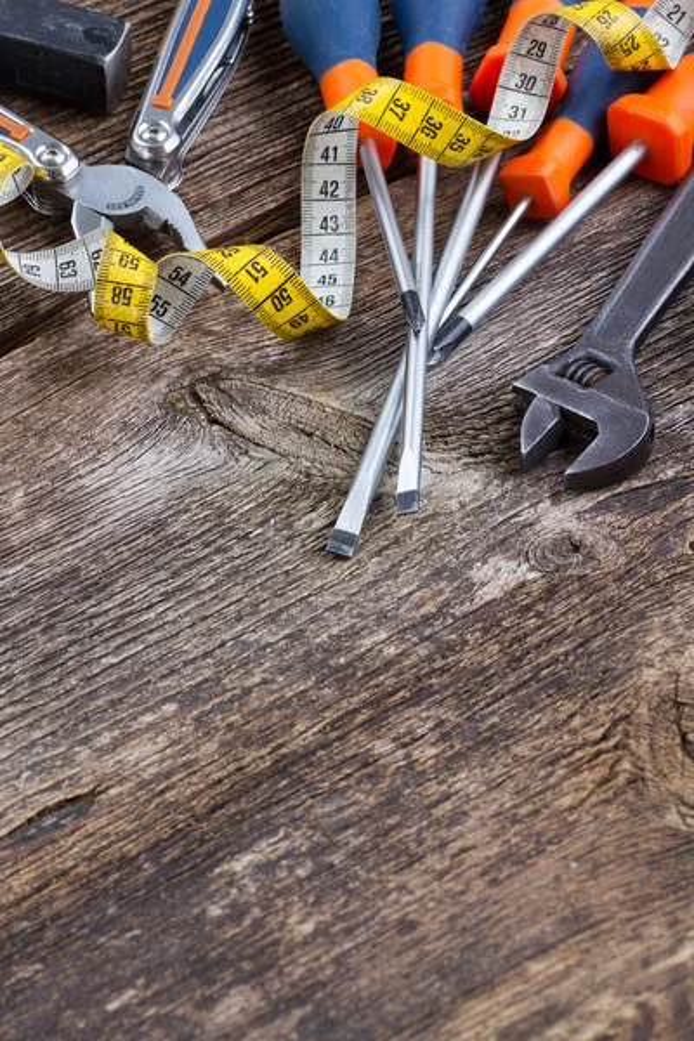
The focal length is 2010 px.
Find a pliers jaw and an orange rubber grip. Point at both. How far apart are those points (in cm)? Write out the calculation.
Pliers jaw: pixel (118, 202), depth: about 63.4 cm
Orange rubber grip: pixel (349, 85), depth: about 65.0 cm
Gap across the image: about 8.3 cm
Depth gap = 65.0 - 63.4 = 1.6 cm
Straight-line distance = sqrt(gap across the image^2 + depth gap^2) = sqrt(8.3^2 + 1.6^2) = 8.5 cm
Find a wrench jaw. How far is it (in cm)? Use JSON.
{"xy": [582, 422], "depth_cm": 57.8}
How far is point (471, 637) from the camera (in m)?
0.551
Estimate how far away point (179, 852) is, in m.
0.519
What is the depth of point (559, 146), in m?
0.637
